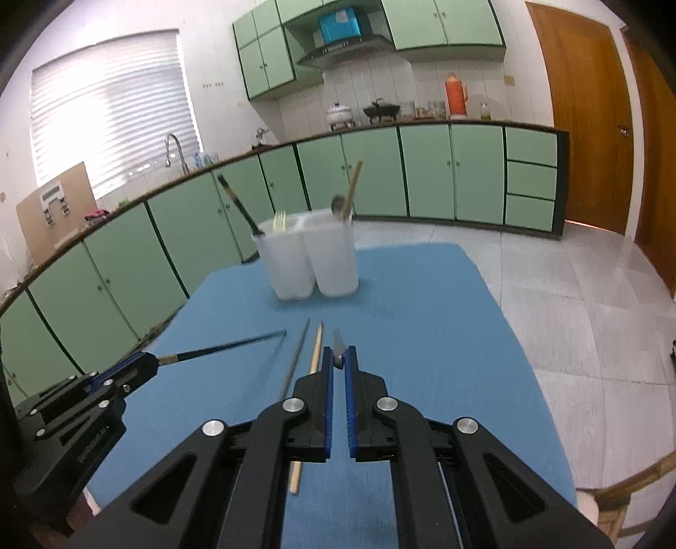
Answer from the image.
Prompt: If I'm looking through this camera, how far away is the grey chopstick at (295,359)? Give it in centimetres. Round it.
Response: approximately 31 cm

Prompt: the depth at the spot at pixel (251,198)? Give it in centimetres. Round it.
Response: approximately 171 cm

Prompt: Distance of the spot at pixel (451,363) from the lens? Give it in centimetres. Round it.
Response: approximately 26 cm

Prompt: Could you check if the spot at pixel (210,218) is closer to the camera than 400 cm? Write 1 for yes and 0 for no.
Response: 1

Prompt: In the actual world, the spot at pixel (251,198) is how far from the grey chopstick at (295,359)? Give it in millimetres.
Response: approximately 1676 mm

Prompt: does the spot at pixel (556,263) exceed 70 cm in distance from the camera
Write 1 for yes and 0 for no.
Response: 1

